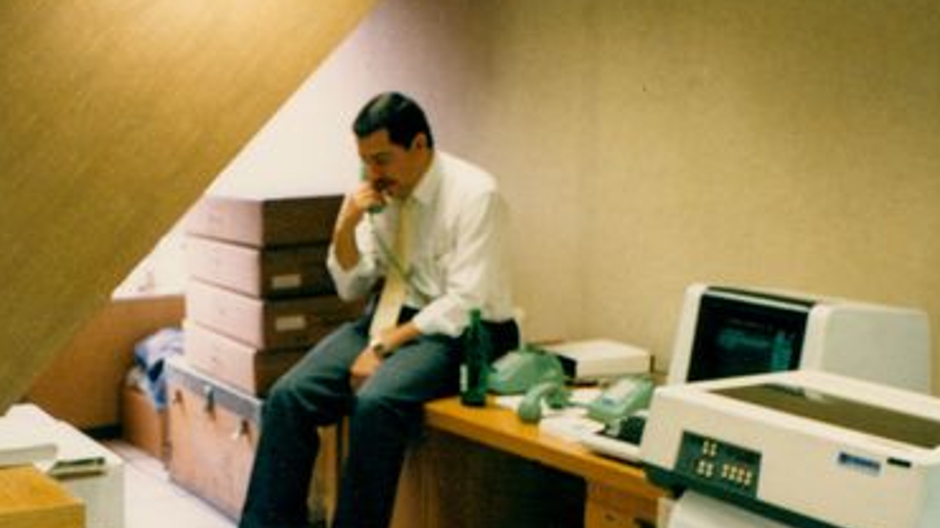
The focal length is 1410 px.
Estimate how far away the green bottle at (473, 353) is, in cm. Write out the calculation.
Edge pixels: (478, 311), (470, 406)
True span ≈ 25.0 cm
Span in the image = √((478 − 470)² + (406 − 311)²) = 95 px
Distance from the camera = focal length × true span / span in the image = 1410 × 25.0 / 95 = 371.1 cm
